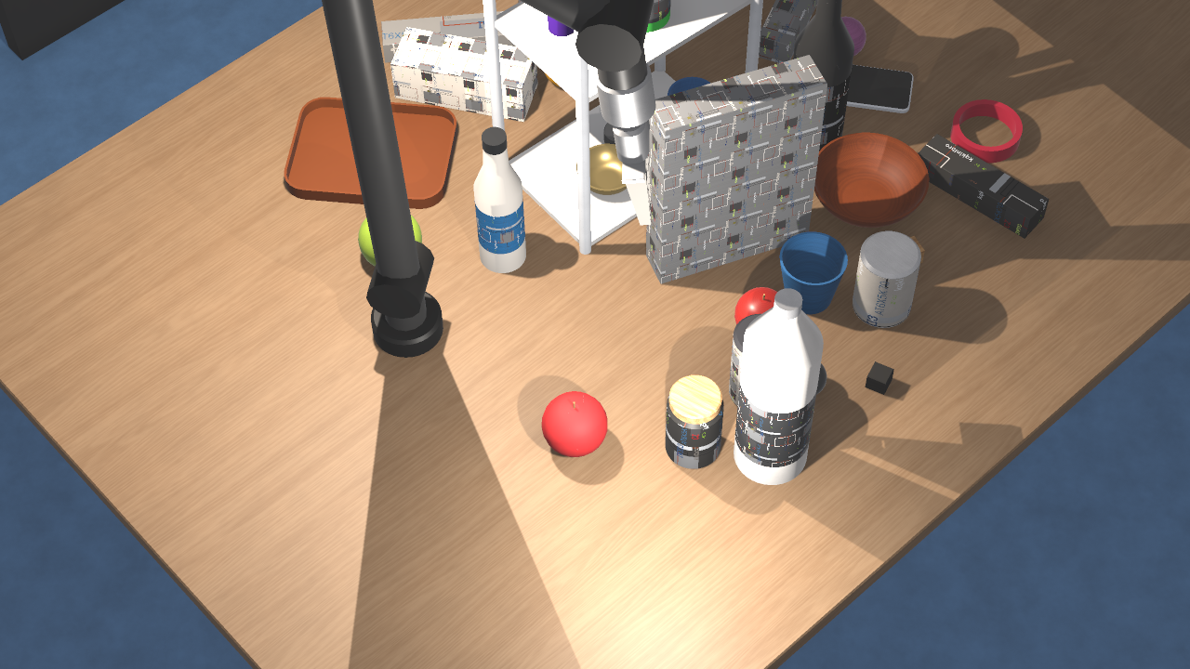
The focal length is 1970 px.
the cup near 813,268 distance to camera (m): 2.50
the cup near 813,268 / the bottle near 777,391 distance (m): 0.36
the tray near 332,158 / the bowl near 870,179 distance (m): 0.72
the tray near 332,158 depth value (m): 2.64
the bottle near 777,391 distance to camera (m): 2.17
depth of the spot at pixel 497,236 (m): 2.46
